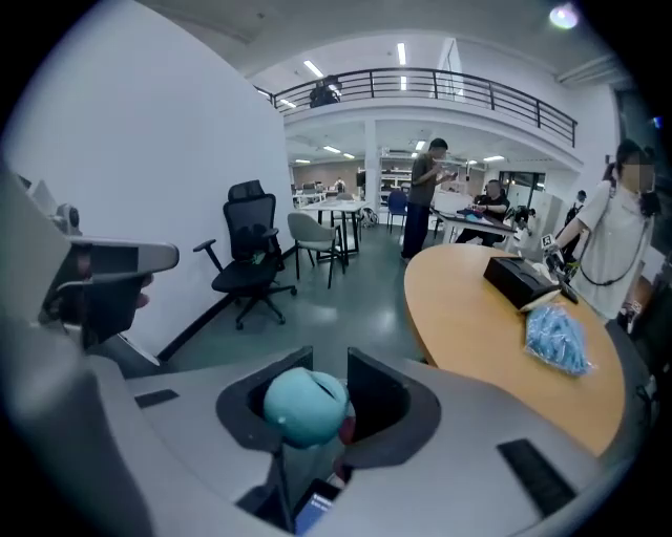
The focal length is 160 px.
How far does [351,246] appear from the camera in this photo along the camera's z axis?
246.0 centimetres

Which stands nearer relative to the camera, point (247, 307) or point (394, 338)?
point (394, 338)

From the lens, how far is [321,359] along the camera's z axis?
989mm

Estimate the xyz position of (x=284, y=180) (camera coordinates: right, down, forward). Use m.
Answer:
(-0.697, -1.210, 1.948)

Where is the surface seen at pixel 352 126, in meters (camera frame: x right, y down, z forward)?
(0.450, -3.778, 3.335)

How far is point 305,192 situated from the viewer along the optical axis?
18.680ft

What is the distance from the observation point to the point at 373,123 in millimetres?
2622

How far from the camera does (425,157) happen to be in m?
1.478

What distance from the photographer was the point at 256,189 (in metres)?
1.240

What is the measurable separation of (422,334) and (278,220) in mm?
2105

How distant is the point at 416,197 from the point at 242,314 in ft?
7.343

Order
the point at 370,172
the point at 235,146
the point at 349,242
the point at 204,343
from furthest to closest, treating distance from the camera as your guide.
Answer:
the point at 370,172, the point at 349,242, the point at 235,146, the point at 204,343

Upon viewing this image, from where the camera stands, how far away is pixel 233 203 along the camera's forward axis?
1.255 m

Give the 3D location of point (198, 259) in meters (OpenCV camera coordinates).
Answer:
(-1.180, -0.086, 1.129)

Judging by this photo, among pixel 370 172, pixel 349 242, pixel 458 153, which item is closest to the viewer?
pixel 349 242

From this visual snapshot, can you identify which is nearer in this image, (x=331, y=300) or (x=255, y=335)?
(x=255, y=335)

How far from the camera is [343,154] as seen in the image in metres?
4.957

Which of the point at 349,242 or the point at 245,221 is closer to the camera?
the point at 245,221

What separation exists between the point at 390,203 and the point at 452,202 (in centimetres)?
176.3

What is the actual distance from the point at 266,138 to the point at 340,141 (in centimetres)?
432.1

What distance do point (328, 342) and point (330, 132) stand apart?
531.4 centimetres

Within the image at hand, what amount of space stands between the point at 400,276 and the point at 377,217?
2103 mm

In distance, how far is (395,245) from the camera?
2594mm
